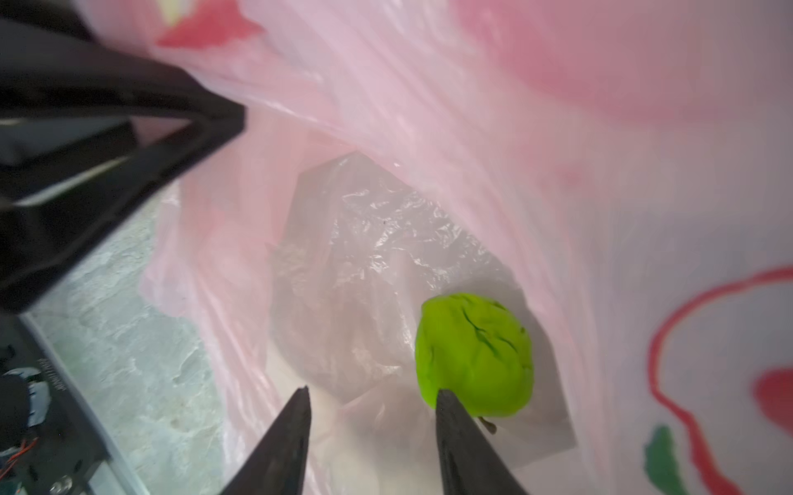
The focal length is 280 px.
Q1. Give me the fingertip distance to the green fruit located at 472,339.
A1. around 86 millimeters

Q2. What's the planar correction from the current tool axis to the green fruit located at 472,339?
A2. 53 millimeters to the right / 30 millimeters down

